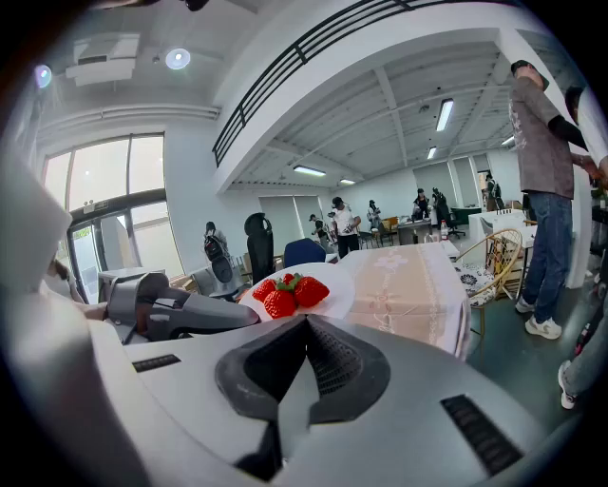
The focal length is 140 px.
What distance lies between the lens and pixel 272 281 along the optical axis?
170 mm

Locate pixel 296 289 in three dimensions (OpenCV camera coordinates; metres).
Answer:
(-0.010, 0.049, 0.147)

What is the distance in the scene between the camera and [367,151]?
3.402 meters

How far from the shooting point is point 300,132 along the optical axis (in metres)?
2.198

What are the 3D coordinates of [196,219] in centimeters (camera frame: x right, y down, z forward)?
(-252.9, -55.3, 279.3)

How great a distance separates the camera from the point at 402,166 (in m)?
4.333

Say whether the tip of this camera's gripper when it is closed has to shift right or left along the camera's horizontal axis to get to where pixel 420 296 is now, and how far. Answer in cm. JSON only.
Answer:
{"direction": "right", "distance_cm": 35.8}

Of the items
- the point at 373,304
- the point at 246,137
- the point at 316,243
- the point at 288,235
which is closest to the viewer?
the point at 373,304

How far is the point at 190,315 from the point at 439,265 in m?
0.752

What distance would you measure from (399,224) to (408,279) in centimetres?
318.9

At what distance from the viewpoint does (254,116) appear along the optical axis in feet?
5.439

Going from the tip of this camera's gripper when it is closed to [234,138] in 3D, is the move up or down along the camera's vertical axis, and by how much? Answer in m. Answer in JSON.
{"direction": "up", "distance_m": 2.255}

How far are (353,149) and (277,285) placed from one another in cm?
415.1

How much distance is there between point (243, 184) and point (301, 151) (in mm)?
1927

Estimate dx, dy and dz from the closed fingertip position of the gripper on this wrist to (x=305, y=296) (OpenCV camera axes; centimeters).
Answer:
(0.6, 0.2, 3.7)

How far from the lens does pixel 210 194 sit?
3.037 metres

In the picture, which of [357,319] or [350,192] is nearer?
[357,319]

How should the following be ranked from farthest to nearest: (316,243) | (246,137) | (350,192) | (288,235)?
1. (350,192)
2. (288,235)
3. (246,137)
4. (316,243)

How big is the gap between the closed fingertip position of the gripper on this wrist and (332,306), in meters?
0.043

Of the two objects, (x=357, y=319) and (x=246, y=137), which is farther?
(x=246, y=137)

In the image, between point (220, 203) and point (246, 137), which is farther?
point (220, 203)

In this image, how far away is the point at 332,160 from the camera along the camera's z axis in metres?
3.705

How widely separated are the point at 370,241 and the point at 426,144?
142.33 inches

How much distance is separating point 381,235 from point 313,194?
2868 millimetres

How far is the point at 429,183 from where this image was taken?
3.991m

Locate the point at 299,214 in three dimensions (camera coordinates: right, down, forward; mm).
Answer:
(-244, -1040, 5093)

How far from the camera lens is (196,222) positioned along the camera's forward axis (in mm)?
2789
